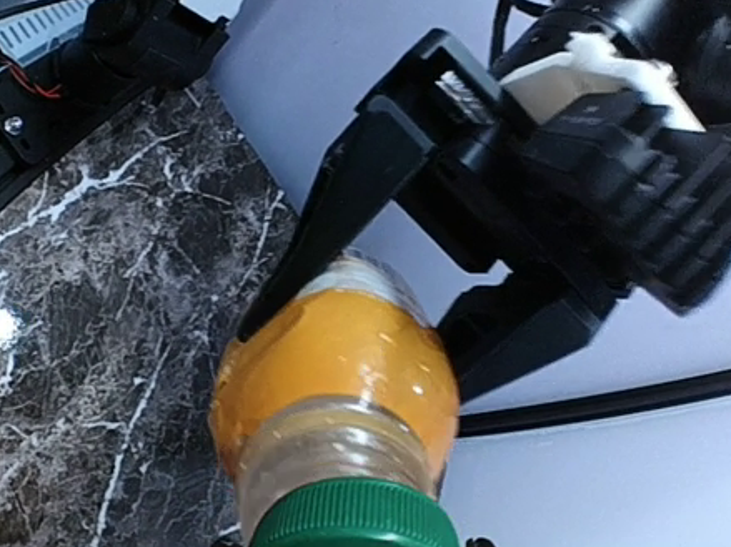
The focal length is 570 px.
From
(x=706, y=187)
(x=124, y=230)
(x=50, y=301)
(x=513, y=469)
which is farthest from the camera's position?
(x=513, y=469)

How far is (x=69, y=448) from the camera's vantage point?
1.188 ft

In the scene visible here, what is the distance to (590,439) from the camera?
2.687 ft

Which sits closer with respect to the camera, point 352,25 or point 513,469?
point 352,25

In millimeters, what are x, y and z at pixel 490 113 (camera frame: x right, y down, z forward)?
(34, -44, 149)

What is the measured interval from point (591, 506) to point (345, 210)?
0.755 meters

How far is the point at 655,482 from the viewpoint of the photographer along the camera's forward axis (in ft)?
2.315

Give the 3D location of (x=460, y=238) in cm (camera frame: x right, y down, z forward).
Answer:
(3.2, -1.2, 19.0)

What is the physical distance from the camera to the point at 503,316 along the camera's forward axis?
0.164m

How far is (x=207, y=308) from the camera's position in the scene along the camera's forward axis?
0.520 meters

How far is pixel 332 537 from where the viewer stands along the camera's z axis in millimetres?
75

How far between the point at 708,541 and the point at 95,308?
757 mm

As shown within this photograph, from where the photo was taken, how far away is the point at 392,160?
145 mm

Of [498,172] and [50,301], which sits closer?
[498,172]

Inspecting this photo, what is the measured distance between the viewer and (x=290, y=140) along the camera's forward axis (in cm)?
67.3

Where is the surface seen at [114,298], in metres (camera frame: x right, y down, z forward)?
(-0.202, 0.020, 0.430)

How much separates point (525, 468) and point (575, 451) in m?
0.083

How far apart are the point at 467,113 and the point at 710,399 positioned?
81.9 centimetres

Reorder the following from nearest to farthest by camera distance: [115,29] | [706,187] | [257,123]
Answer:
[706,187] → [115,29] → [257,123]

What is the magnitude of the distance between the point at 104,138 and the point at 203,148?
12.8 cm

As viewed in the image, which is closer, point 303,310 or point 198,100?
point 303,310

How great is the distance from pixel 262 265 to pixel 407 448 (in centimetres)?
51.8

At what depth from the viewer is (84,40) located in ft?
1.210
